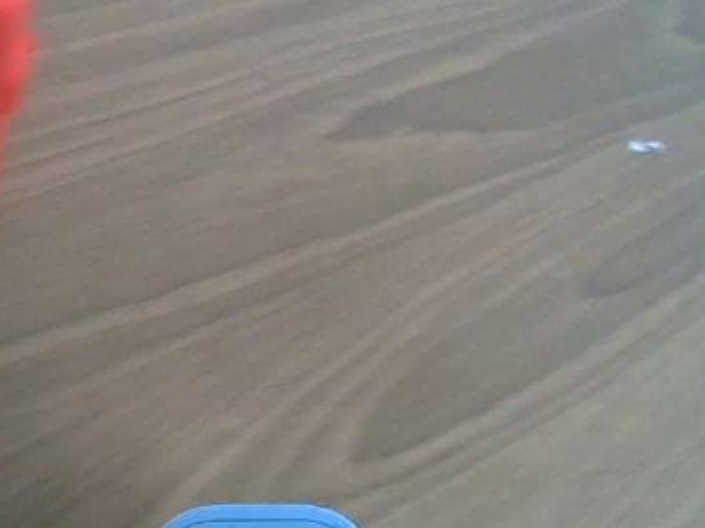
| depth at the spot at pixel x=282, y=358 | 17.2 cm |
| depth to the spot at pixel x=45, y=8 | 18.4 cm |
| viewer distance to the spot at pixel x=554, y=505 | 19.1 cm |
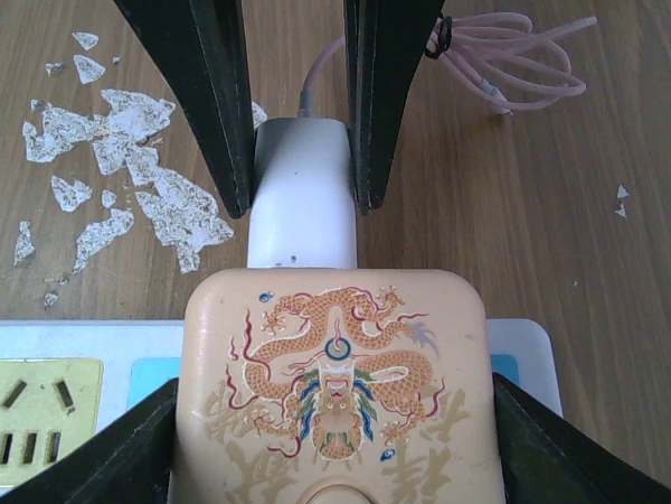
| depth at the spot at pixel x=320, y=409 | 7.3 cm |
| depth to the spot at pixel x=668, y=25 | 23.4 cm |
| viewer distance to the spot at pixel x=313, y=353 | 7.6 cm |
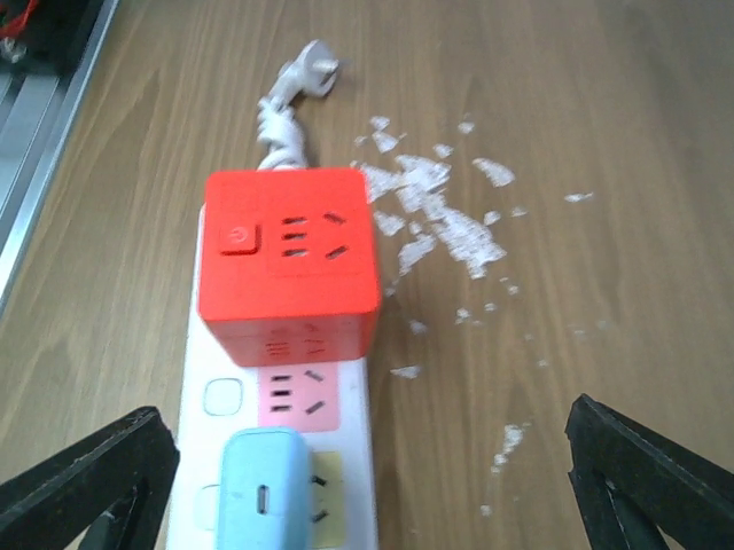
| depth at the spot at pixel x=257, y=233 | 15.4 cm |
| depth to the spot at pixel x=640, y=400 | 22.8 cm |
| viewer distance to the spot at pixel x=570, y=118 | 31.0 cm |
